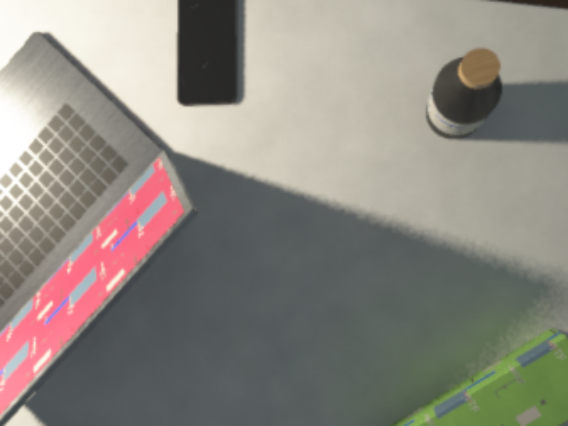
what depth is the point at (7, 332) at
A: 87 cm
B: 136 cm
A: 87 cm
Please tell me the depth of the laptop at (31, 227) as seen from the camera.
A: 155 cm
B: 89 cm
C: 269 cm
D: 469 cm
B: 89 cm
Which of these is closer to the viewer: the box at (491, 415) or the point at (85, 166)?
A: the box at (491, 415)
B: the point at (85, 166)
A: the box at (491, 415)
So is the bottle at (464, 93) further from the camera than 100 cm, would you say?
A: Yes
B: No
B: No
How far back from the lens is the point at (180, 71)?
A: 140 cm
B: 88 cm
B: 88 cm
